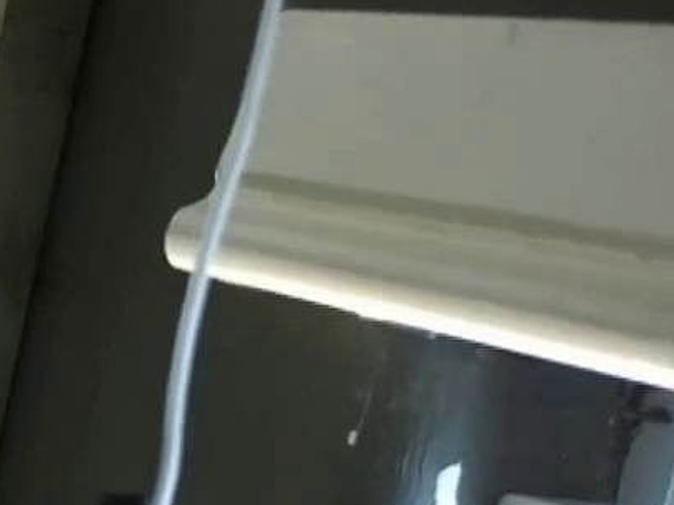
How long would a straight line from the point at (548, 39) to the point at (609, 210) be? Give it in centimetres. 4cm
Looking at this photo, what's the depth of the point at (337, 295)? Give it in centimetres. 23cm
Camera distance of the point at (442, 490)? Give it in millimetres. 250mm
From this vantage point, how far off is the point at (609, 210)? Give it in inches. 8in
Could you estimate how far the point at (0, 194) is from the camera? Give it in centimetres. 31cm
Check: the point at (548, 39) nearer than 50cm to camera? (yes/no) yes
